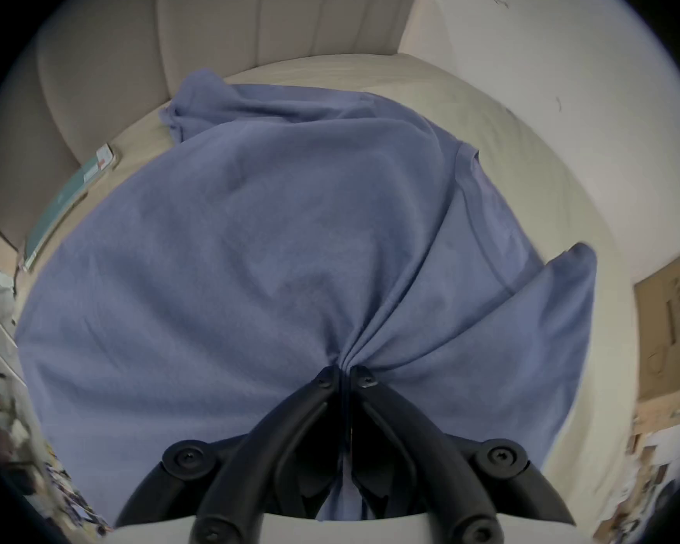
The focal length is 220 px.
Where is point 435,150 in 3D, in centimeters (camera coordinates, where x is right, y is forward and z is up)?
(8.1, 16.0, 10.5)

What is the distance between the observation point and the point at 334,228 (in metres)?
0.128

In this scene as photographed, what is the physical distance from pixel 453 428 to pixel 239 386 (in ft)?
0.418

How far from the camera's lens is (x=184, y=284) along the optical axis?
4.09 inches

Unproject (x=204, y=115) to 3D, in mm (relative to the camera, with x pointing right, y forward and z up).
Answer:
(-135, 156, 156)

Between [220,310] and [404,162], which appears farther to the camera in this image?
[404,162]

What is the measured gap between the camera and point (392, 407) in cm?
6.8

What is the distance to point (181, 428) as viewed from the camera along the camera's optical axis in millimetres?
81

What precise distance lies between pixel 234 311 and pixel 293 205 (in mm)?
71

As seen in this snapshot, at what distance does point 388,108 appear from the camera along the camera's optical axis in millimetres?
193

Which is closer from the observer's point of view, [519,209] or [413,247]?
[413,247]

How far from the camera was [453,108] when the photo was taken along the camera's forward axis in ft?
0.887

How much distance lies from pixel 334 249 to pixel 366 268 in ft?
0.069

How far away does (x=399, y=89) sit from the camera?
0.824 ft

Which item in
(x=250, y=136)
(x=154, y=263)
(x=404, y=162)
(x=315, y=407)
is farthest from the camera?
(x=404, y=162)

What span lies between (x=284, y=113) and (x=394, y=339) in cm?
20.9

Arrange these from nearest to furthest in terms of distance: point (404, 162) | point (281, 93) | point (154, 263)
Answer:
point (154, 263) → point (404, 162) → point (281, 93)

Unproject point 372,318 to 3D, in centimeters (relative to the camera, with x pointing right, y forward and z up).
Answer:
(1.8, 11.6, -2.5)

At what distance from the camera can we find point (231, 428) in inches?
3.40

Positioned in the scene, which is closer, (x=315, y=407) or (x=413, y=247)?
(x=315, y=407)

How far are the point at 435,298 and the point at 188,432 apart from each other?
16.4 cm

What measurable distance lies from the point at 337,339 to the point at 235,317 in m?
0.054

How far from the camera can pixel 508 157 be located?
243mm
